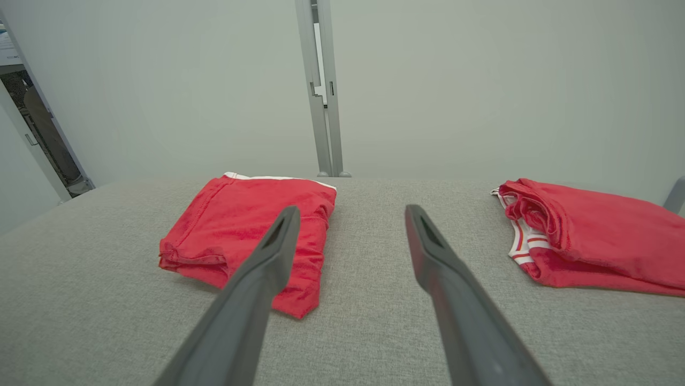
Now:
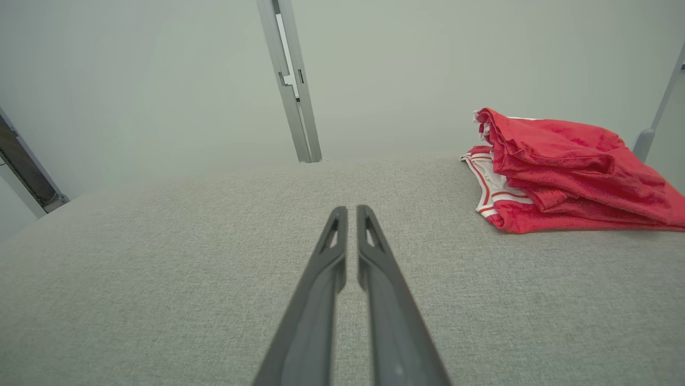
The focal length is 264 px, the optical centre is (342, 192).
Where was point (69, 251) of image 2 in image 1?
[88, 244]
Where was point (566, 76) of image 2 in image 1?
[606, 113]
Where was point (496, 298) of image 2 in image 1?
hidden
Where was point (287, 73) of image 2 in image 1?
[318, 83]
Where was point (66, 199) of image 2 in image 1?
[90, 183]
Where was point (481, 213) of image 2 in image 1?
[515, 259]
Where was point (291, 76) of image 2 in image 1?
[322, 87]
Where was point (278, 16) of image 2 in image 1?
[316, 25]
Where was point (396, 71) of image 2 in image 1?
[428, 92]
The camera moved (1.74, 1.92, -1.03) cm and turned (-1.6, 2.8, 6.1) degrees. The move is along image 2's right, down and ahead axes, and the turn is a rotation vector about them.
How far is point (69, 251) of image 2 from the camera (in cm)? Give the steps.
In image 1: (88, 244)
Lens distortion: too large to triangulate
Depth by eye ≈ 35.0 cm
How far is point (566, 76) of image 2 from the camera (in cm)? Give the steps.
In image 1: (606, 113)
Lens distortion: too large to triangulate
Depth by eye ≈ 65.3 cm
